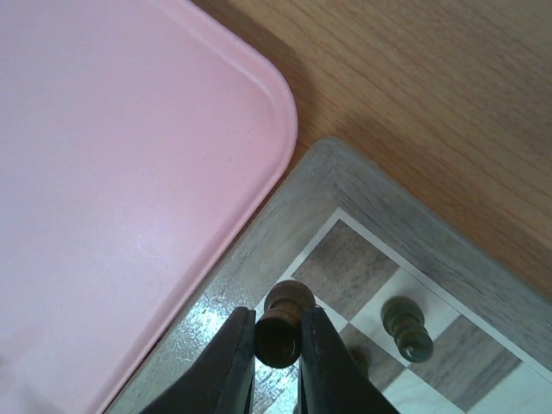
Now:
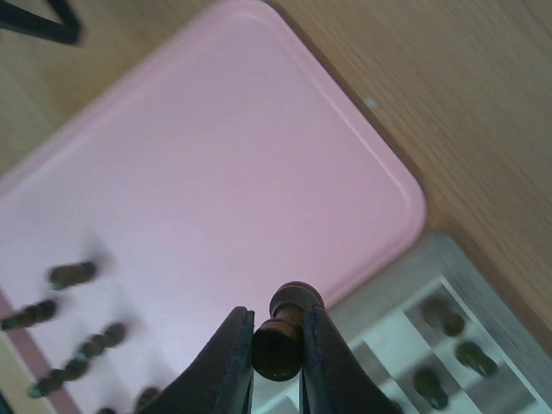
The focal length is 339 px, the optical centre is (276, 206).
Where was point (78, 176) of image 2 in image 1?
out of view
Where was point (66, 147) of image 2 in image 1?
out of view
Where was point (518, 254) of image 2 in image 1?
[470, 137]
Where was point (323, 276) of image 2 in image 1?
[190, 245]
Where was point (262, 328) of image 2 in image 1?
on the gripper
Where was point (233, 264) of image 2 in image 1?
[75, 258]
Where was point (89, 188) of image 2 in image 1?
out of view
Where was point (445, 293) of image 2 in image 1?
[349, 233]
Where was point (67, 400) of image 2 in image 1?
out of view
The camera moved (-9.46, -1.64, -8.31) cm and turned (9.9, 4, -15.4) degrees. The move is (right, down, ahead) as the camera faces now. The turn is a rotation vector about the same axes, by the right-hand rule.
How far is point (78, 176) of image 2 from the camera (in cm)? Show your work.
In image 1: out of view, so can't triangulate
Depth: about 26.3 cm
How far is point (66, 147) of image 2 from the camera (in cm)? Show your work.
In image 1: out of view, so can't triangulate
Depth: about 26.2 cm
